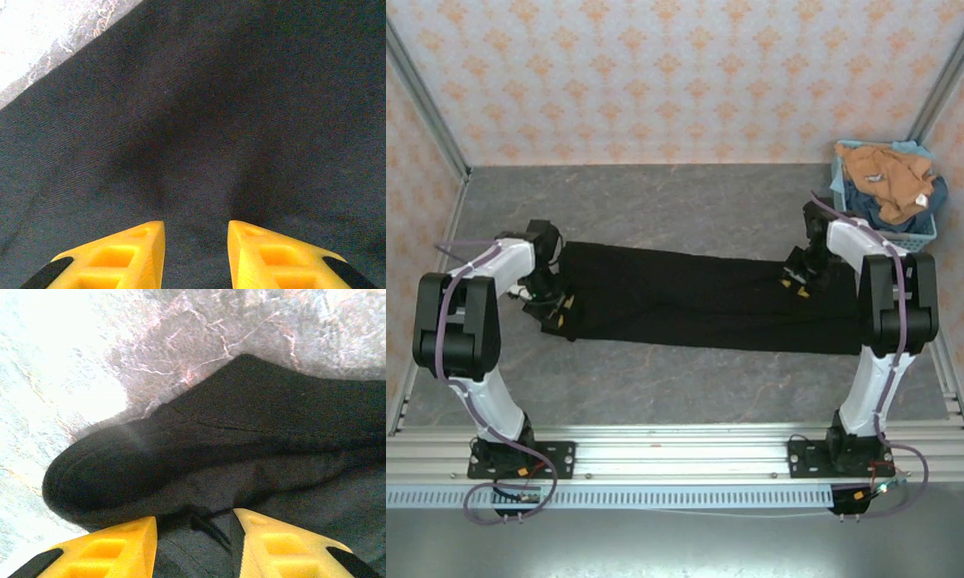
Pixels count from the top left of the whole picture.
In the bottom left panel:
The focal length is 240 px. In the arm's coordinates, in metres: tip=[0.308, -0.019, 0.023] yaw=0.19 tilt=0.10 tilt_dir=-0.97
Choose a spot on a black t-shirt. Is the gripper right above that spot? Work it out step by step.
Black t-shirt: pixel (241, 421)
Going straight down, the gripper lands at: (192, 518)
Error right in the picture: about 0.017 m
Error up in the picture: about 0.041 m
Picture right, in the arm's axes = (cos(yaw), sin(yaw)) = (cos(0.19), sin(0.19)) = (0.982, 0.189)
Picture up, in the arm's axes = (-sin(yaw), cos(yaw)) = (-0.189, 0.982)
Move = error right * picture right + error up * picture up = 0.017 * (0.982, 0.189) + 0.041 * (-0.189, 0.982) = (0.009, 0.043) m
New position = tip + move = (0.308, -0.019) + (0.009, 0.043) = (0.317, 0.024) m
Distance to move = sqrt(0.009^2 + 0.043^2) = 0.044 m
Lined up (within 0.02 m)? 0.044 >= 0.02, so no
